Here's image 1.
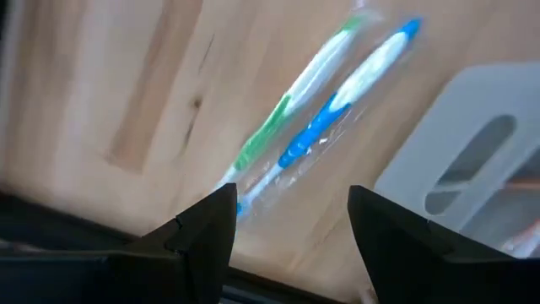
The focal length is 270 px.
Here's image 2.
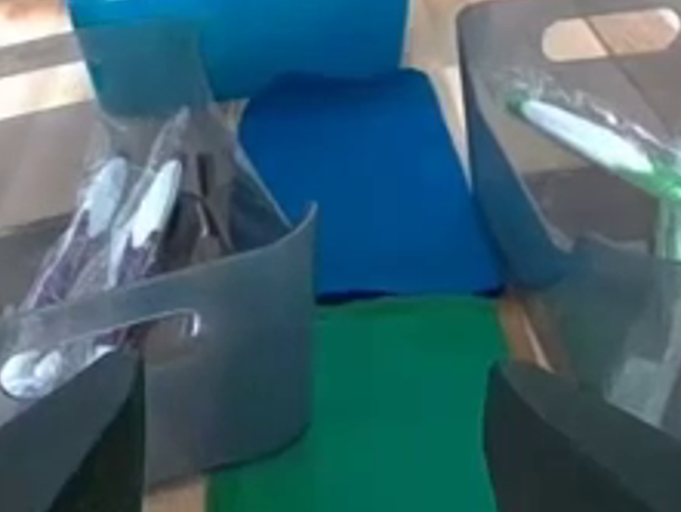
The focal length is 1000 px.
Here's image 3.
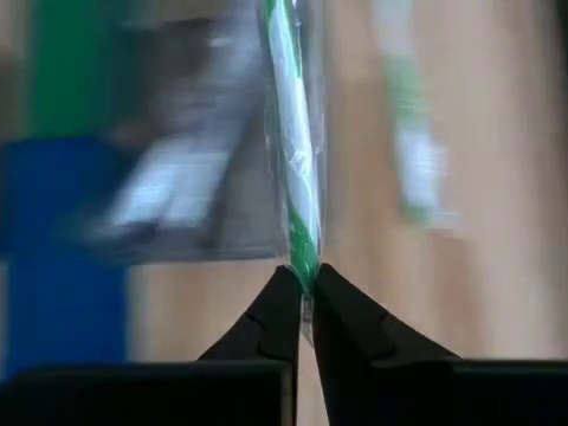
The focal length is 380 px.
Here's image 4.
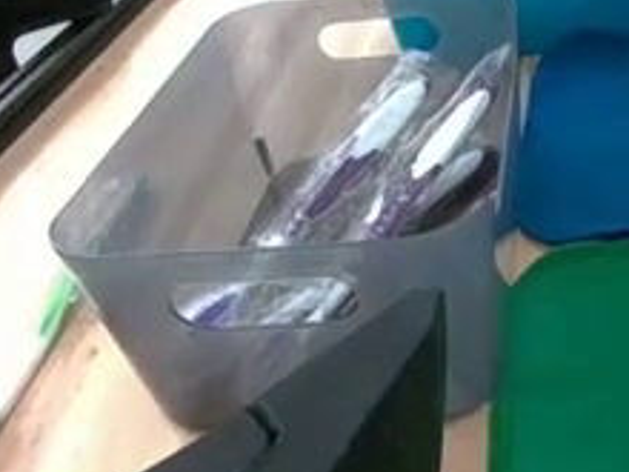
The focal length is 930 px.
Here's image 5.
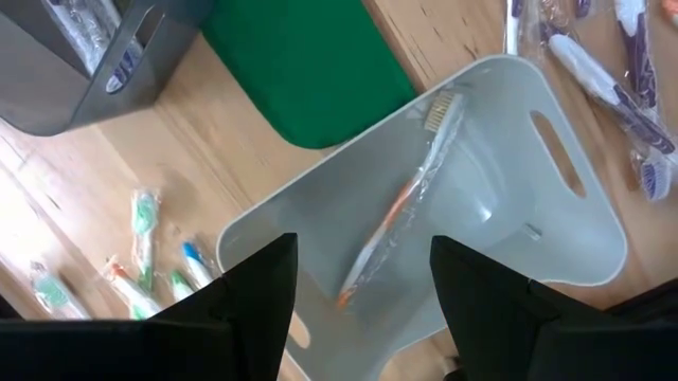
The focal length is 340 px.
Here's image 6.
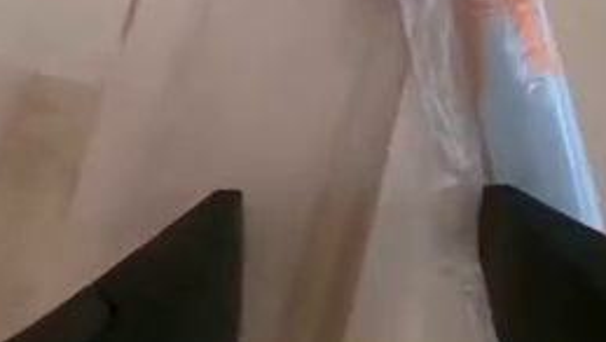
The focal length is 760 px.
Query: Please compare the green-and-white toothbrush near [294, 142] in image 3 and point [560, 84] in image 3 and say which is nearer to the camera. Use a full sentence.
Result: Of the green-and-white toothbrush near [294, 142] in image 3 and point [560, 84] in image 3, the shallower in depth is the green-and-white toothbrush near [294, 142] in image 3.
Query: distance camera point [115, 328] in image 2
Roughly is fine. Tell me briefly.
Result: Point [115, 328] in image 2 appears at a camera distance of 27cm.
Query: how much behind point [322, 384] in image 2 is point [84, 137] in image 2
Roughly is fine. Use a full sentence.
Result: From the camera, point [84, 137] in image 2 is more distant than point [322, 384] in image 2 by 10cm.
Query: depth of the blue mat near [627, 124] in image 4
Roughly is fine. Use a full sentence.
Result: The camera is separated from the blue mat near [627, 124] in image 4 by 44cm.
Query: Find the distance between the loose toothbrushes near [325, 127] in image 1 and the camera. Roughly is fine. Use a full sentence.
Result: The loose toothbrushes near [325, 127] in image 1 lies at roughly 18cm from the camera.
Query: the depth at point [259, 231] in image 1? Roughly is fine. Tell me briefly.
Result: The scene depth at point [259, 231] in image 1 is 22cm.
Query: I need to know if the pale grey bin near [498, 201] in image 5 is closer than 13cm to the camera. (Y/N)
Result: N.
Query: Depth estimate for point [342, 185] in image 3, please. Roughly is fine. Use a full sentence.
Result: Looking through the camera, point [342, 185] in image 3 is about 27cm away.
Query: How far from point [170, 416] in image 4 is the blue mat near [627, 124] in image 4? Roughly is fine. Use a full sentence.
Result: The direct distance between the blue mat near [627, 124] in image 4 and point [170, 416] in image 4 works out to 25cm.
